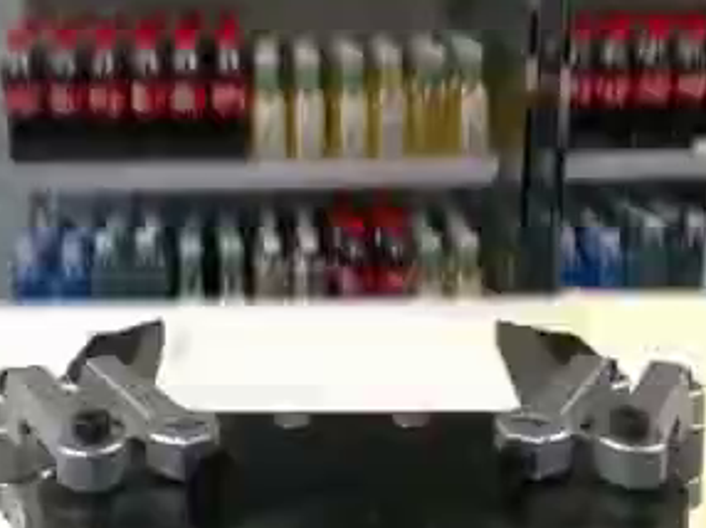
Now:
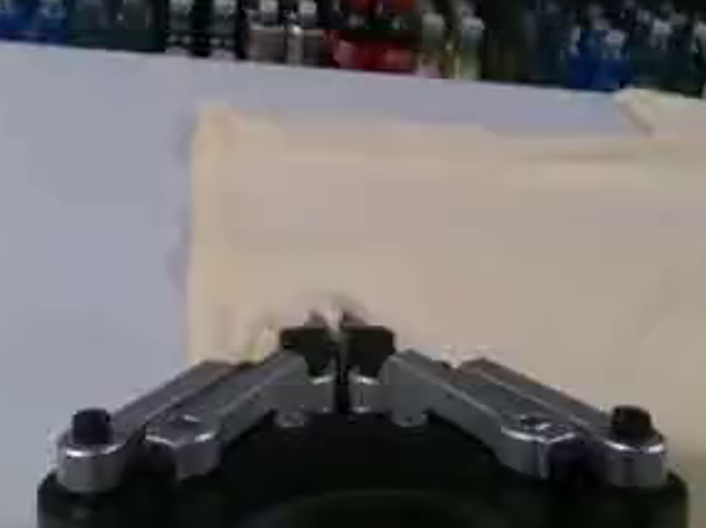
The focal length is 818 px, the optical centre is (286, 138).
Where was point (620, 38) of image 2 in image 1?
[615, 237]
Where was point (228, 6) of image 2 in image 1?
[234, 249]
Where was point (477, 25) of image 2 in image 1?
[473, 241]
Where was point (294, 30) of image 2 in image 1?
[299, 264]
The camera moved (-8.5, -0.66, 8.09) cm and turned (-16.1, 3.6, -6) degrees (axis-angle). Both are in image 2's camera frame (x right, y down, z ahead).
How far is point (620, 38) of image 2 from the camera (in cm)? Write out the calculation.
In image 1: (615, 237)
Lens distortion: small
Without the rotation = (615, 237) rotated by (16.1, -3.6, 6) degrees = (557, 37)
Parallax in x = 557 - 620 = -63 px
Pixels from centre = 557 - 286 = 271 px
Depth = (focal length × move right - pixels from centre × move ahead) / parallax = (818 × (-8.5) - 271 × 8.09) / (-63) = (-6953 - 2192.39) / (-63) = -9145.39 / (-63) = 145.2 cm
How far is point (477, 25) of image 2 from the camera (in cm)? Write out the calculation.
In image 1: (473, 241)
Lens distortion: small
Without the rotation = (473, 241) rotated by (16.1, -3.6, 6) degrees = (420, 26)
Parallax in x = 420 - 477 = -57 px
Pixels from centre = 420 - 286 = 134 px
Depth = (focal length × move right - pixels from centre × move ahead) / parallax = (818 × (-8.5) - 134 × 8.09) / (-57) = (-6953 - 1084.06) / (-57) = -8037.06 / (-57) = 141.0 cm
